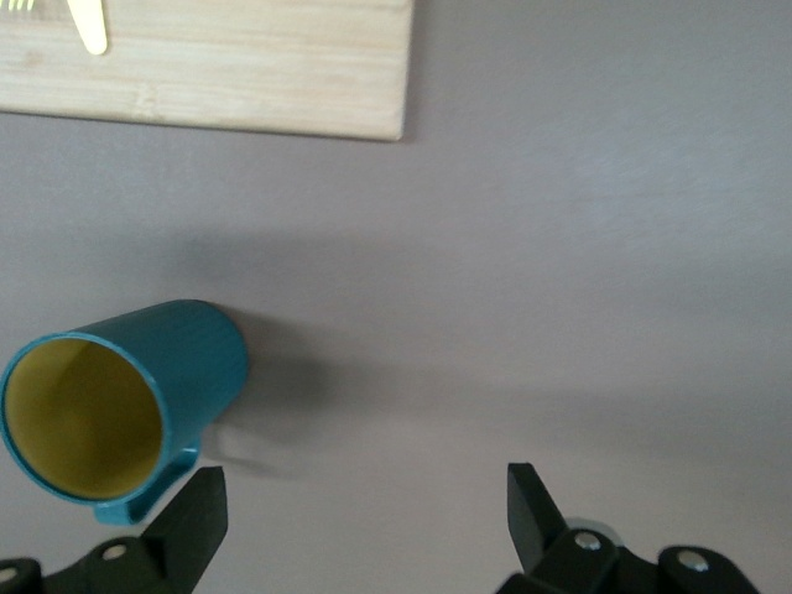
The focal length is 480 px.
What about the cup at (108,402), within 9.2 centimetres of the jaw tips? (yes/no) no
